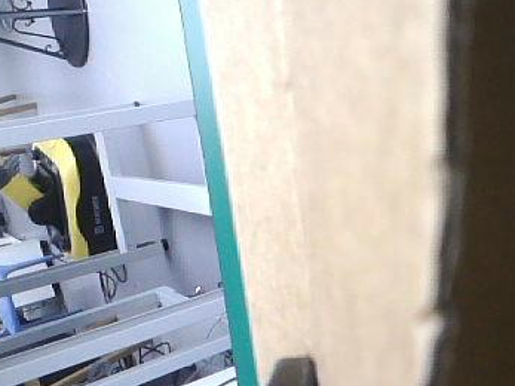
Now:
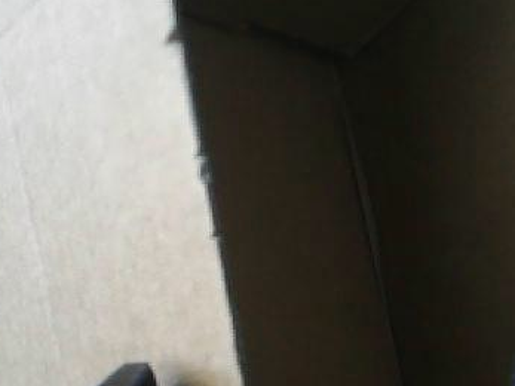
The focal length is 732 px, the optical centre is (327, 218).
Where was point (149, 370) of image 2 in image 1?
on the gripper
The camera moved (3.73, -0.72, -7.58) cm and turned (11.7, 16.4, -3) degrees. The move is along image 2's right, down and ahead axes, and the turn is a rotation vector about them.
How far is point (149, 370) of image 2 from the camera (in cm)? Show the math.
Match in image 1: it moves with the camera, so can't triangulate
Depth by eye ≈ 11.2 cm
